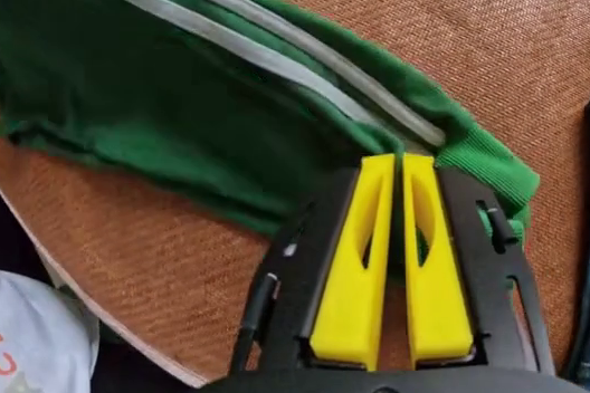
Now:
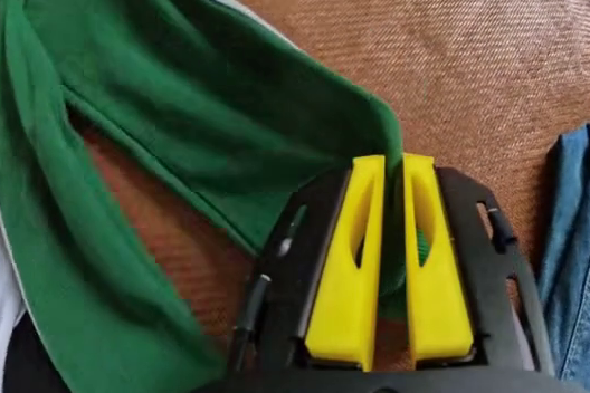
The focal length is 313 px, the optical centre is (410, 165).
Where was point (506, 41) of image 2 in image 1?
[526, 3]
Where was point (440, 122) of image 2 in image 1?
[478, 96]
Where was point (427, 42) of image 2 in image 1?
[449, 18]
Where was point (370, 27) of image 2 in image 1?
[389, 13]
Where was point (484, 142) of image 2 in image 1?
[523, 109]
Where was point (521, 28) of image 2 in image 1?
out of view
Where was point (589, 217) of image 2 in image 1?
out of view
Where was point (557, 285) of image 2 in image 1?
out of view
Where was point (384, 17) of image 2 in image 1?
out of view
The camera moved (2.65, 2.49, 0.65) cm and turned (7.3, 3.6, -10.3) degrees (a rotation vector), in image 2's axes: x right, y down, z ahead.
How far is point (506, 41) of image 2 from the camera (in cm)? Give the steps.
Same point in image 1: (526, 3)
Lens distortion: too large to triangulate
Depth by eye ≈ 34.2 cm
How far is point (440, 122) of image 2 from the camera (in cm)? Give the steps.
Same point in image 1: (478, 96)
Lens distortion: small
Without the rotation = (478, 96) rotated by (-7.3, -3.6, 10.3) degrees = (464, 148)
Shift in y = 148 − 122 = 26 px
Pixels from centre = 148 − 165 = -17 px
Depth = (focal length × move down − pixels from centre × move ahead) ÷ shift = (313 × 2.49 − (-17) × 0.65) ÷ 26 = (779.37 − (-11.05)) ÷ 26 = 790.42 ÷ 26 = 30.4 cm
